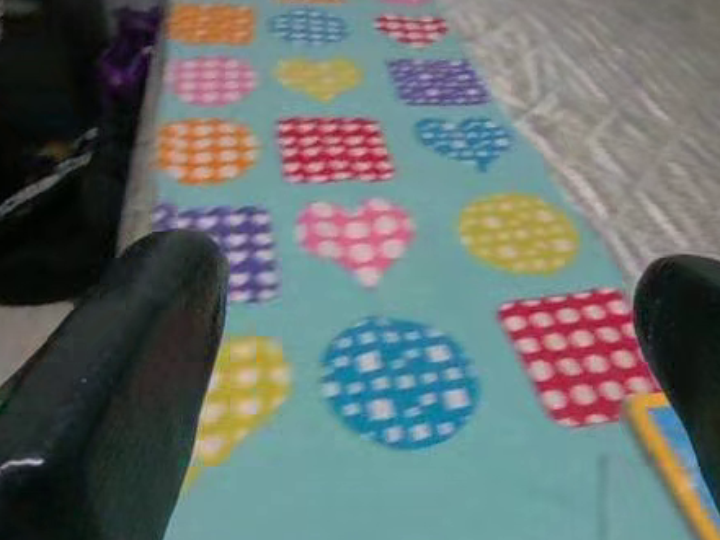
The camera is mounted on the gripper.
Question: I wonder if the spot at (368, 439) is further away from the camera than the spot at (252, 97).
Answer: no

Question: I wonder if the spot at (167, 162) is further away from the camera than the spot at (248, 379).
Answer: yes

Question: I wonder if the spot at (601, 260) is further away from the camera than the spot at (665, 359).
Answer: yes

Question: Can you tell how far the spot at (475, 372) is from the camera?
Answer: Maybe 55.4 centimetres.

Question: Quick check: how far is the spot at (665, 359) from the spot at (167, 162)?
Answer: approx 70.3 centimetres

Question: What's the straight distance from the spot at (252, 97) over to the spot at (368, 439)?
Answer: That's roughly 51.8 centimetres.

